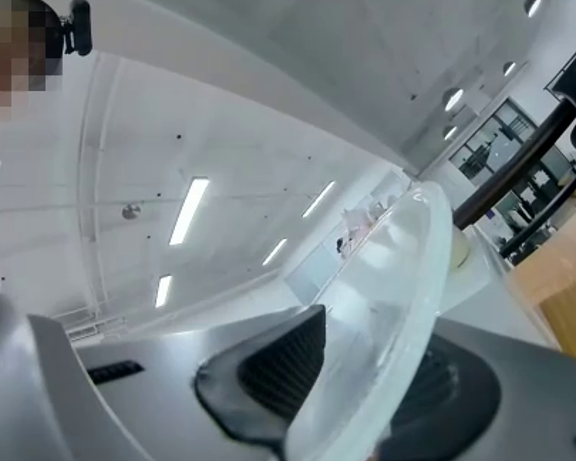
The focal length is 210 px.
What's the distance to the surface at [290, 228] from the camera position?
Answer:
564.2 cm.
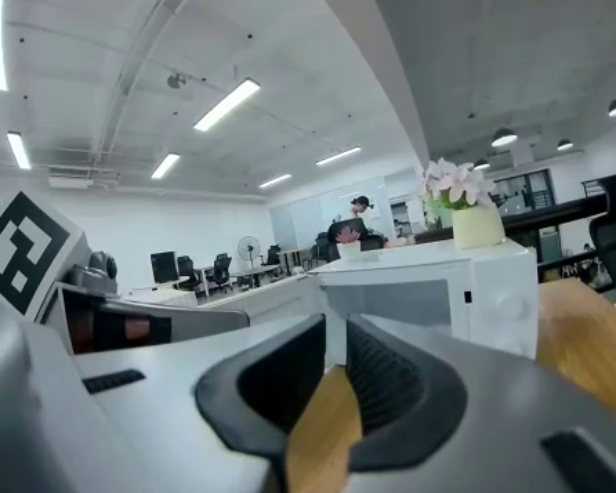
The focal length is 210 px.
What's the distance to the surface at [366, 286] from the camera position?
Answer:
66.4 cm.
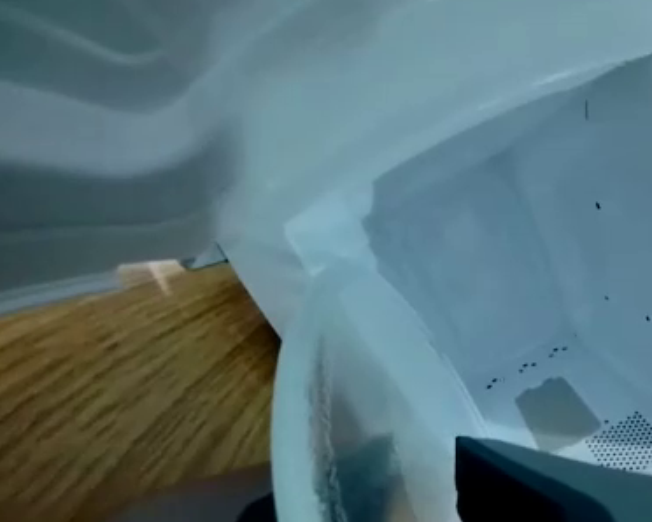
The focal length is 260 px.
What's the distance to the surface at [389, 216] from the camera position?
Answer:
31.7 cm.
